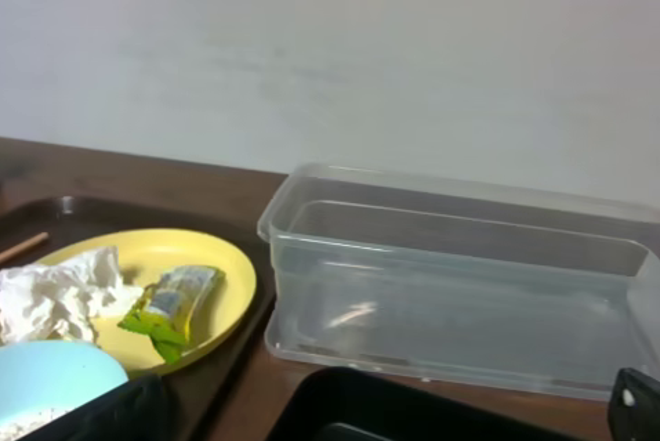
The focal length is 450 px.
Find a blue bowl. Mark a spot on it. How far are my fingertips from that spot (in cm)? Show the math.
Where the fingertips would meet: at (378, 411), depth: about 9.5 cm
Blue bowl: at (20, 379), depth: about 25.3 cm
Ahead = object depth - fingertip depth = 25.3 - 9.5 = 15.8 cm
Right of the fingertips: about -20.5 cm
Down from the fingertips: about 4.1 cm
Distance = sqrt(ahead^2 + right^2 + down^2) = sqrt(15.8^2 + (-20.5)^2 + 4.1^2) = 26.2 cm
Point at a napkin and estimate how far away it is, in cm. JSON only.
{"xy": [75, 291], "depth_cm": 33.2}
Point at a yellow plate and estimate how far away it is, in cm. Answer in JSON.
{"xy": [155, 249], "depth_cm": 41.4}
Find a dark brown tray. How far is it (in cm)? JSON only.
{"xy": [75, 219], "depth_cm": 46.1}
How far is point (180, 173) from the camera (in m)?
0.59
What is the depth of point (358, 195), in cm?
38.3
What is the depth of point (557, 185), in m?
0.58
